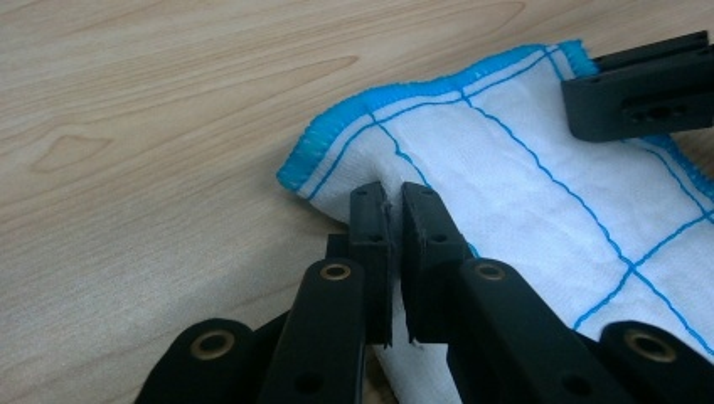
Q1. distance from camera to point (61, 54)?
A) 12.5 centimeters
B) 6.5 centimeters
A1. A

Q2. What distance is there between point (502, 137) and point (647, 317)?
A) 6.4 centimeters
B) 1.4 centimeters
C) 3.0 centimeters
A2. A

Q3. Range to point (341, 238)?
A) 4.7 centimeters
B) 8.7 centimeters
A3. B

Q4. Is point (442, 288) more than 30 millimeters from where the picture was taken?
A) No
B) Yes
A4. B

